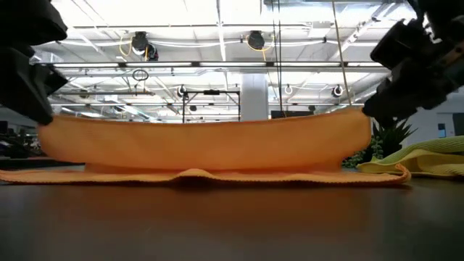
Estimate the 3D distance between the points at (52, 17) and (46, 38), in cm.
3.8
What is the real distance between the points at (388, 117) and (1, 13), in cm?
52.0
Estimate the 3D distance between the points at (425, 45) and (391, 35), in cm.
4.2
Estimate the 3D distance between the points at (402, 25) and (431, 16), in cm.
3.3
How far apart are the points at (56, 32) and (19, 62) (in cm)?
6.2
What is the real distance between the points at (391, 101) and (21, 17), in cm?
42.4
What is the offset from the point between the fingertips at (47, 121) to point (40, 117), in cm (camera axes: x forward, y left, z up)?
-0.6, 0.3, 0.4
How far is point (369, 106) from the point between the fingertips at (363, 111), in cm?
0.8
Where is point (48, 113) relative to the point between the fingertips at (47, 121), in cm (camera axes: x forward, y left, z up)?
-0.1, -0.2, 0.9
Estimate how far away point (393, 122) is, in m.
0.38
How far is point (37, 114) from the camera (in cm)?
25.3
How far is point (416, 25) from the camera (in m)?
0.29
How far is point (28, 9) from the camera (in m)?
0.25
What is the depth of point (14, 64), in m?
0.24
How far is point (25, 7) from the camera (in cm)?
24.9
